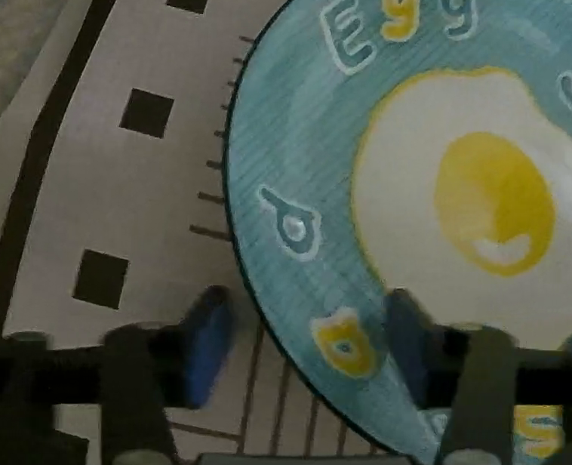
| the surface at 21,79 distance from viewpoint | 192 millimeters. |
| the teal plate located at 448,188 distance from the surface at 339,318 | 67 millimeters. |
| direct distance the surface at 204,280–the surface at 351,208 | 53 millimeters. |
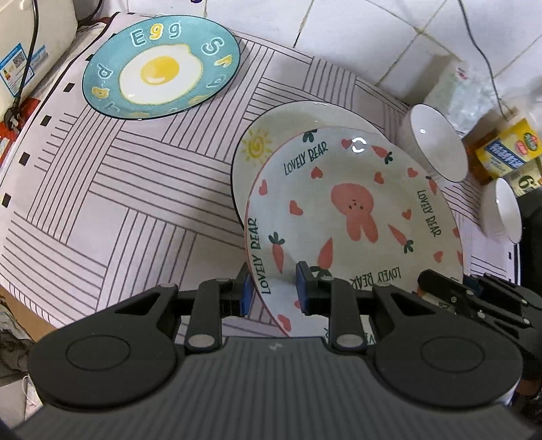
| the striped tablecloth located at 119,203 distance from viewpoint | 213 millimeters. |
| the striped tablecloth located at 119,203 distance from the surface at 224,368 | 217 millimeters. |
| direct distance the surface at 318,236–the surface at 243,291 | 98 millimeters. |
